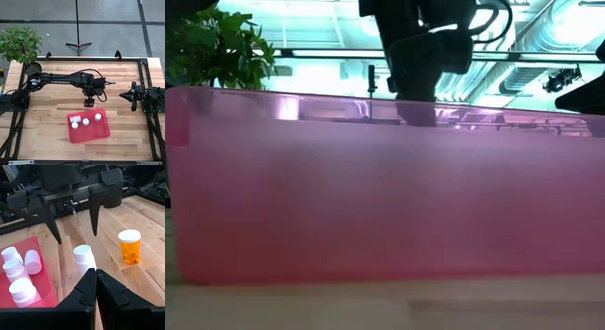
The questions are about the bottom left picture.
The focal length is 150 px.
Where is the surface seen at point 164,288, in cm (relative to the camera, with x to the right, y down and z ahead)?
(14.4, 7.1, 26.4)

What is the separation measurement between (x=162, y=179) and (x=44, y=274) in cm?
383.8

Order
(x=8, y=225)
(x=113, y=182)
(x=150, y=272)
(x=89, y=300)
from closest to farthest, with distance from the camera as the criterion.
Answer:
(x=89, y=300) < (x=113, y=182) < (x=150, y=272) < (x=8, y=225)

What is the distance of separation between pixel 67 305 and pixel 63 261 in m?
0.356

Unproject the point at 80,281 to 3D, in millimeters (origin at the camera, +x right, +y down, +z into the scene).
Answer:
(-1, 19, 83)

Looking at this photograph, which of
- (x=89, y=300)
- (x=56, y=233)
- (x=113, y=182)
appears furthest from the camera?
(x=56, y=233)

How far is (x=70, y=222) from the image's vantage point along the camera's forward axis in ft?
2.117

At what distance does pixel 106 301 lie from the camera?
0.074m

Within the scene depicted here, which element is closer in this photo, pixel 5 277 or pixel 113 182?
pixel 113 182

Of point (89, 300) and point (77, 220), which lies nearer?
point (89, 300)

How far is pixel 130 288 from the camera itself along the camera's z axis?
0.280 meters

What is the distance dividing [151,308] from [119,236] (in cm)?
29.3

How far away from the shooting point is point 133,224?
494 mm

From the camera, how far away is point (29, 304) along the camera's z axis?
0.834ft

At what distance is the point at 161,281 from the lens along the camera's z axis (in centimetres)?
27.7

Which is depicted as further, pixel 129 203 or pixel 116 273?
pixel 129 203

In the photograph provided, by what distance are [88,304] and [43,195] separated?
21.6 centimetres

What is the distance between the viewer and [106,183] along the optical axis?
22.8 centimetres

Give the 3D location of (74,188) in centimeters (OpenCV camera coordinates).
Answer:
(-1.2, -9.1, 23.6)

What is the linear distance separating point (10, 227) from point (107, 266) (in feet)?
1.890

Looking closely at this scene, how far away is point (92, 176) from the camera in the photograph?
0.242 meters

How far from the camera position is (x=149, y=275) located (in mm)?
297

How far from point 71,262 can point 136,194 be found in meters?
0.541
